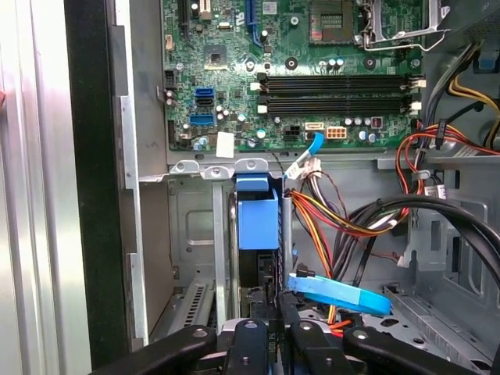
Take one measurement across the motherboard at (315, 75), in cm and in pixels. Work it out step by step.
Real size ≈ 23.8 cm
Edge pixels: (164, 75), (419, 75)
Size in the image = 419 − 164 = 255 px
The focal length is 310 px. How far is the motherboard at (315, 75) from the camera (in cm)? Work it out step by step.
Distance = focal length × real size / size in the image = 310 × 23.8 / 255 = 28.9 cm
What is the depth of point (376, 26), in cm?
28.8
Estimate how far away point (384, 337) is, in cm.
10.4
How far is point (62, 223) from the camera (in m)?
0.323
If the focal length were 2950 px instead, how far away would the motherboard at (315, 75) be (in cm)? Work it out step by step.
Distance = focal length × real size / size in the image = 2950 × 23.8 / 255 = 275.3 cm
